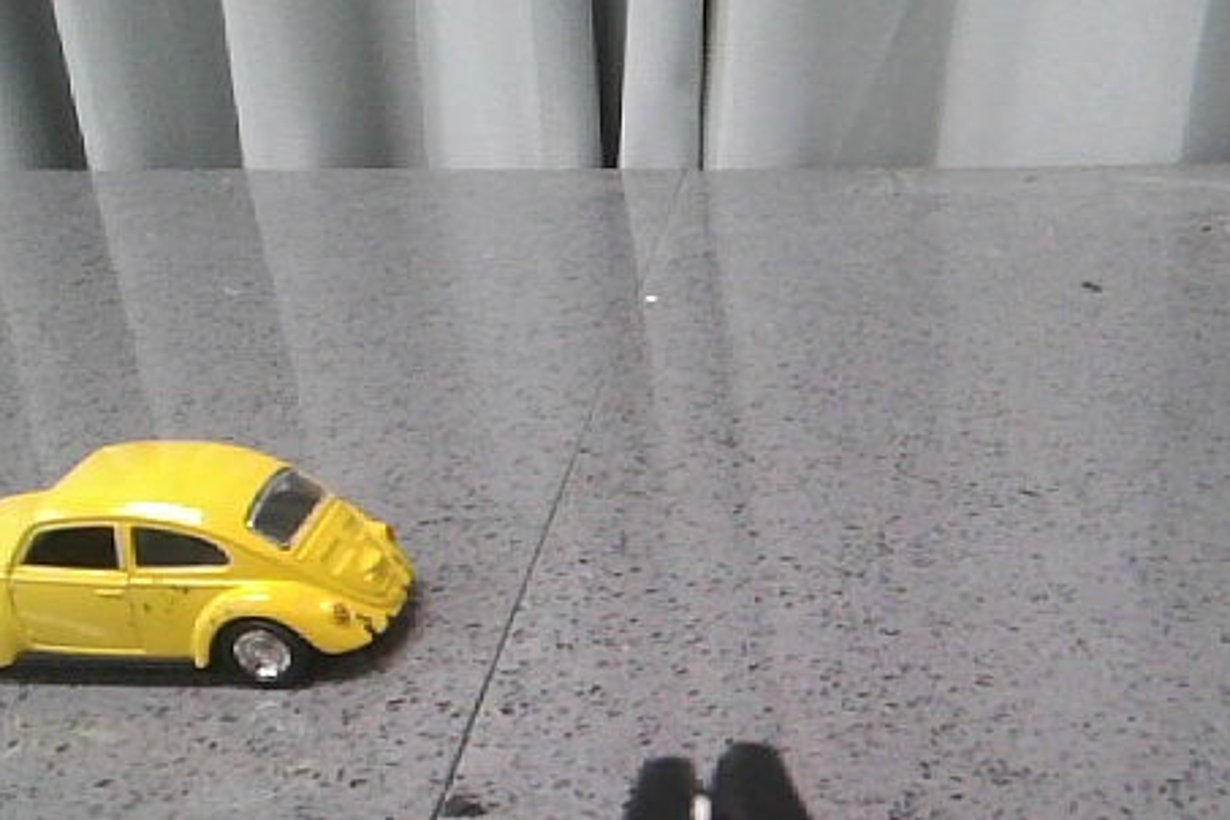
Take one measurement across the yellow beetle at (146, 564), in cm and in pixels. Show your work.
True span ≈ 4.8 cm
Opposite edges: (144, 655), (150, 441)
Apparent span = √((150 − 144)² + (655 − 441)²) = 214 px
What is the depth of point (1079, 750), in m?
0.252
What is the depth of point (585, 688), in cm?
27.5
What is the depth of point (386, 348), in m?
0.456
